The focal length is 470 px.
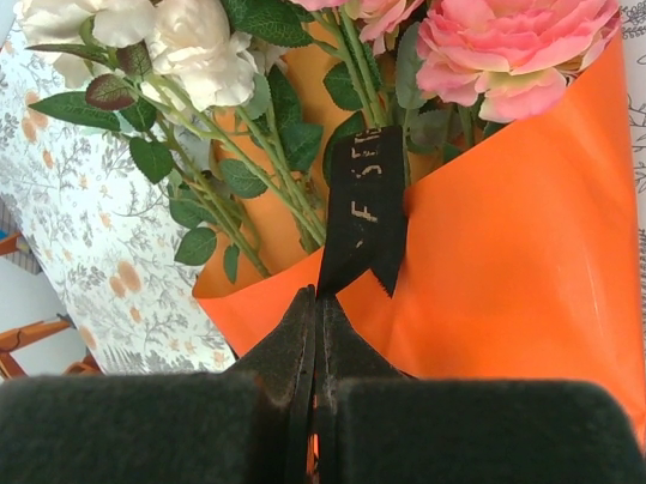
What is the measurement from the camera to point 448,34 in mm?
173

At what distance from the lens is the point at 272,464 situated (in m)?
0.051

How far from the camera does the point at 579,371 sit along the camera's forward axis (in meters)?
0.218

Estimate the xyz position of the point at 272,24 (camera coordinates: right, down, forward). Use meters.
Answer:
(-0.024, -0.102, 0.219)

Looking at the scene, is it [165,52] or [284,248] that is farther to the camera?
[284,248]

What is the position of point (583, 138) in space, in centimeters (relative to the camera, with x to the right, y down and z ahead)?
(9.5, -3.8, 17.1)

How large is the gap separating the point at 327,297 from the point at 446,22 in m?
0.113

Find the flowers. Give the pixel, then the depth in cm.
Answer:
(513,26), 16.2 cm

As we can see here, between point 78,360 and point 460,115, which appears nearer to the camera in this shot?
point 460,115

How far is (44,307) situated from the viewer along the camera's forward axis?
724 mm

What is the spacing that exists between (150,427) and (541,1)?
0.182 m

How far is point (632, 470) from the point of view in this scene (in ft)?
0.101

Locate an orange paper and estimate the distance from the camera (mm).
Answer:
(513,266), 209 mm

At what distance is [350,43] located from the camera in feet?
0.740

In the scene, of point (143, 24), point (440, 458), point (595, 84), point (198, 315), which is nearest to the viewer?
point (440, 458)

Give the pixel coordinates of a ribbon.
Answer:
[367,206]

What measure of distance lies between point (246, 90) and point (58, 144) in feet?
1.173

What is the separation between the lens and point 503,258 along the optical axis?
8.22 inches

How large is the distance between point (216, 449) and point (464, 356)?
0.784 feet

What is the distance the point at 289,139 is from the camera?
291 mm
